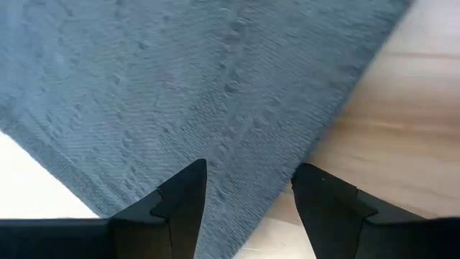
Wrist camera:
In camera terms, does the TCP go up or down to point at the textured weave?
up

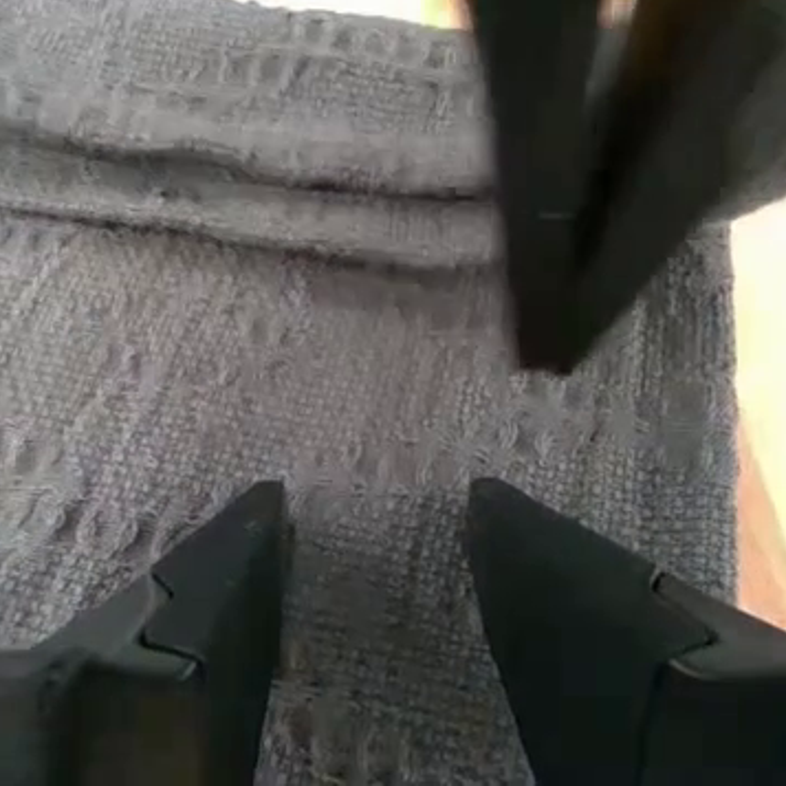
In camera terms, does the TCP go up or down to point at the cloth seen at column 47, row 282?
up

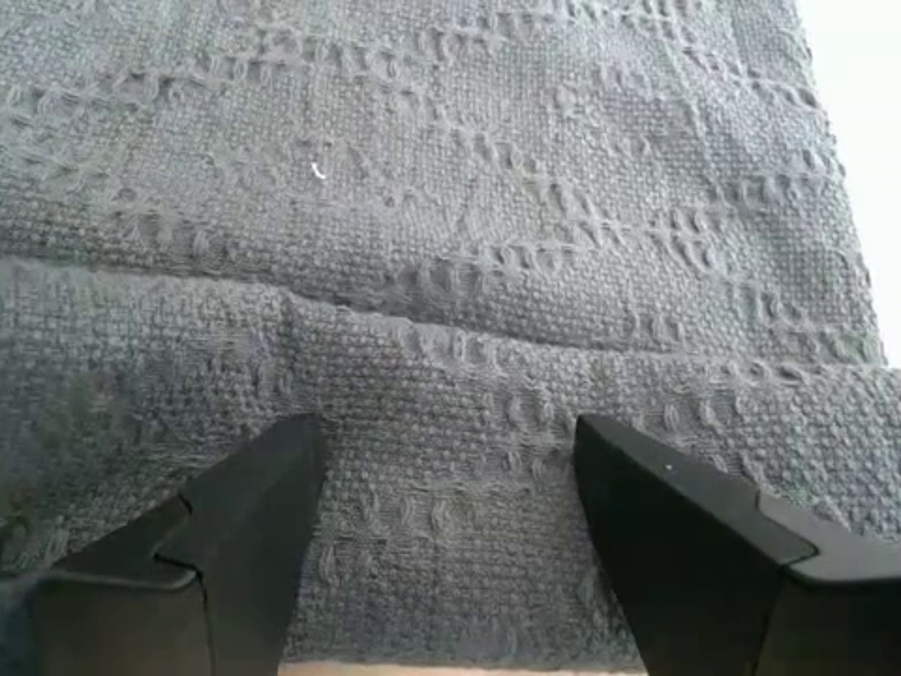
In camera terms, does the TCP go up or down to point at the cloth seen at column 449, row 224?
up

